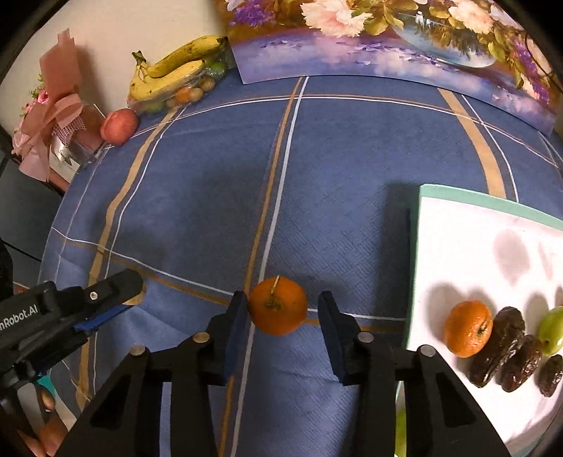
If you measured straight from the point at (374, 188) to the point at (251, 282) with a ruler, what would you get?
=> roughly 11.6 cm
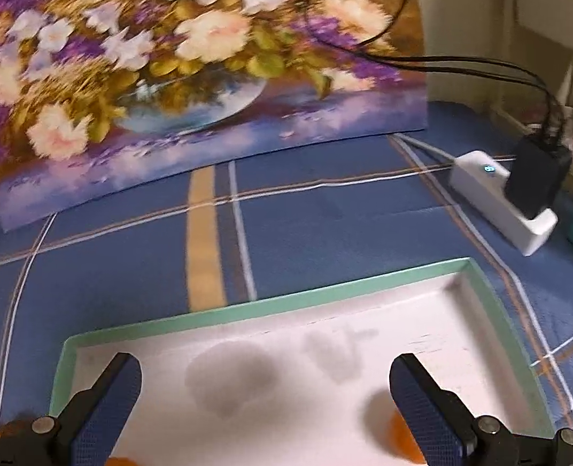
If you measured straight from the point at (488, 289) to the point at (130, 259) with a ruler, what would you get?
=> roughly 28.3 cm
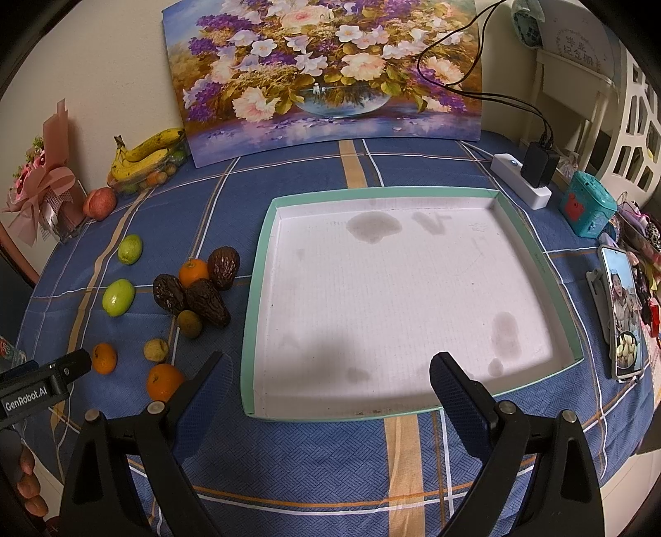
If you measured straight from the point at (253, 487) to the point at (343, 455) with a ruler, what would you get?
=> roughly 7.6 cm
